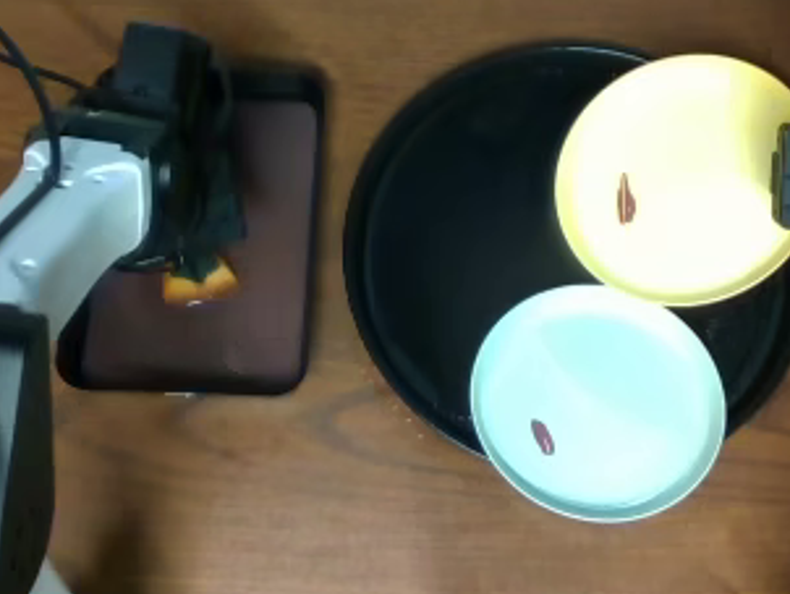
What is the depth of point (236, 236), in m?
0.837
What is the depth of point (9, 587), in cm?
48.0
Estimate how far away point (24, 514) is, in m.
0.487
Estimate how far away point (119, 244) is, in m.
0.628
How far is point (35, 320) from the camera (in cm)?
47.5
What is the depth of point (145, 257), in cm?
83.7
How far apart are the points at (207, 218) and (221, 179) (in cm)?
3.0
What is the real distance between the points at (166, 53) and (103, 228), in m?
0.166
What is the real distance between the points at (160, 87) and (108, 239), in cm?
14.6
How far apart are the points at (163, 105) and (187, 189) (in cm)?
5.7
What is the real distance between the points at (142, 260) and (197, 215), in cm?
6.4
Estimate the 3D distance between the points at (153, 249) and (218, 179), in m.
0.067
